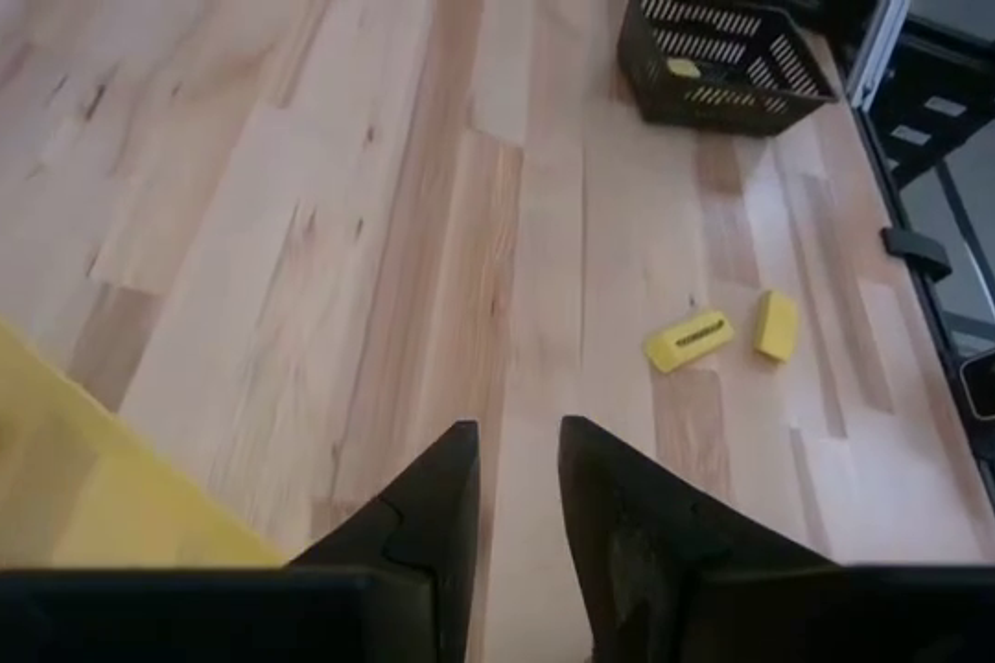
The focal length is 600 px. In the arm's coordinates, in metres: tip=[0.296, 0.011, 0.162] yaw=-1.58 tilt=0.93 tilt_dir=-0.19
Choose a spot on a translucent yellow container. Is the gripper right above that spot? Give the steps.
Translucent yellow container: at (63, 496)
Spot straight below the gripper: (398, 593)
Error right in the image ≈ -0.140 m
Error up in the image ≈ 0.030 m
Image right, in the arm's axes = (cos(yaw), sin(yaw)) = (cos(-1.58), sin(-1.58)) = (-0.009, -1.000)
Image up, in the arm's axes = (-sin(yaw), cos(yaw)) = (1.000, -0.009)
Move = error right × image right + error up × image up = -0.140 × (-0.009, -1.000) + 0.030 × (1.000, -0.009) = (0.031, 0.140) m
New position = tip + move = (0.296, 0.011) + (0.031, 0.140) = (0.327, 0.151) m
Distance to move = √(0.031² + 0.140²) = 0.143 m
Lined up (within 0.02 m)? 0.143 ≥ 0.02, so no
